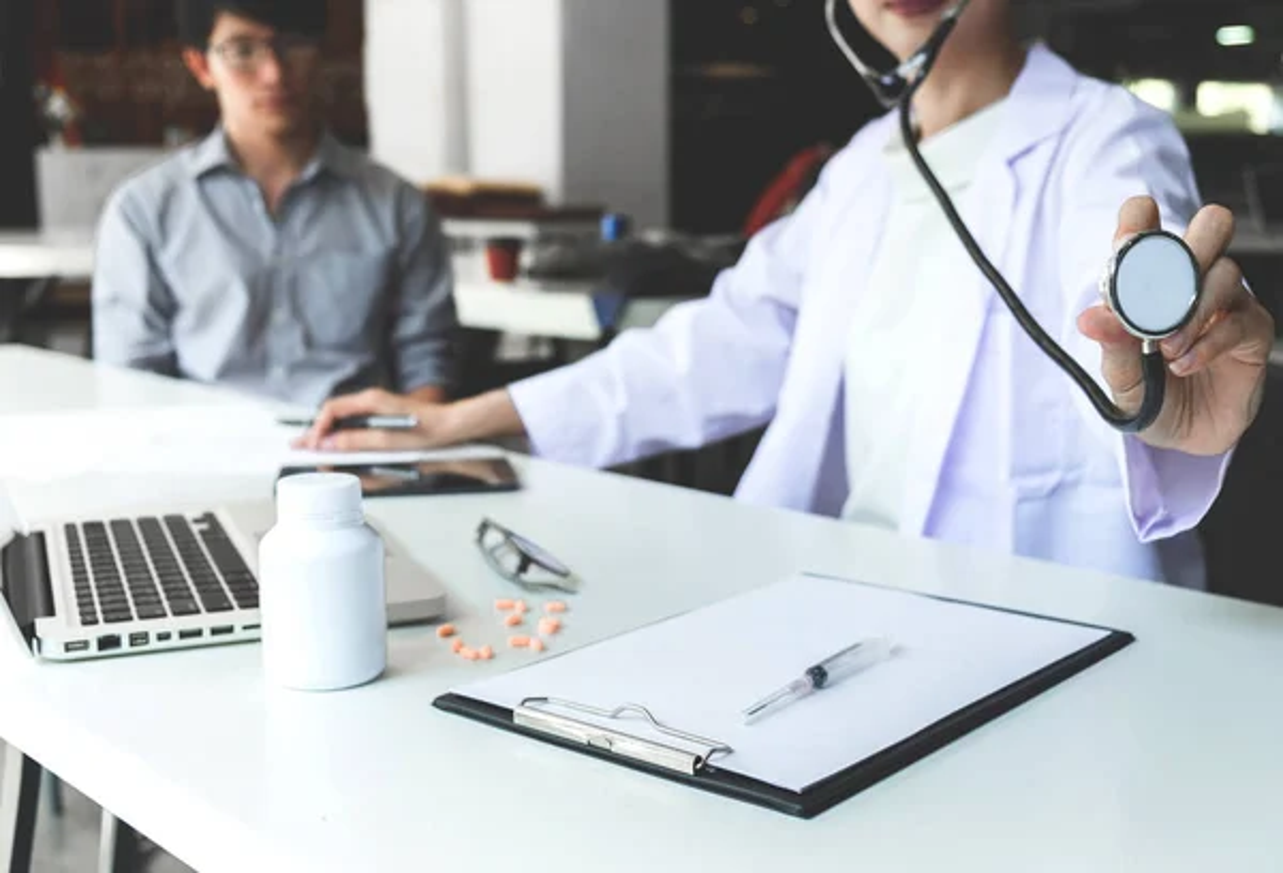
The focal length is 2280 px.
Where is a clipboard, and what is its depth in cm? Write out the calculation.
Position in the image: (717, 752)
Edge pixels: (441, 707), (1127, 642)
Apparent size = sqrt((1127 - 441)^2 + (707 - 642)^2) = 689 px
Physical size ≈ 33.4 cm
Depth = focal length * physical size / apparent size = 2280 * 33.4 / 689 = 110.5 cm
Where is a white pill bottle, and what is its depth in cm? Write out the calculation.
Position in the image: (321, 587)
Edge pixels: (317, 473), (326, 690)
Apparent size = sqrt((326 - 317)^2 + (690 - 473)^2) = 217 px
Physical size ≈ 11.0 cm
Depth = focal length * physical size / apparent size = 2280 * 11.0 / 217 = 115.6 cm
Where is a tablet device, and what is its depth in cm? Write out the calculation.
Position in the image: (426, 476)
Edge pixels: (281, 476), (518, 478)
Apparent size = sqrt((518 - 281)^2 + (478 - 476)^2) = 237 px
Physical size ≈ 17.9 cm
Depth = focal length * physical size / apparent size = 2280 * 17.9 / 237 = 172.2 cm
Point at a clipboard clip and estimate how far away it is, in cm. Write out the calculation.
Position in the image: (616, 739)
Edge pixels: (514, 709), (732, 752)
Apparent size = sqrt((732 - 514)^2 + (752 - 709)^2) = 222 px
Physical size ≈ 10.8 cm
Depth = focal length * physical size / apparent size = 2280 * 10.8 / 222 = 110.9 cm
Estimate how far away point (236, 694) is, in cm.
119.4
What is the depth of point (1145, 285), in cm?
119.7
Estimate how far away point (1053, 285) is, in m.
1.761
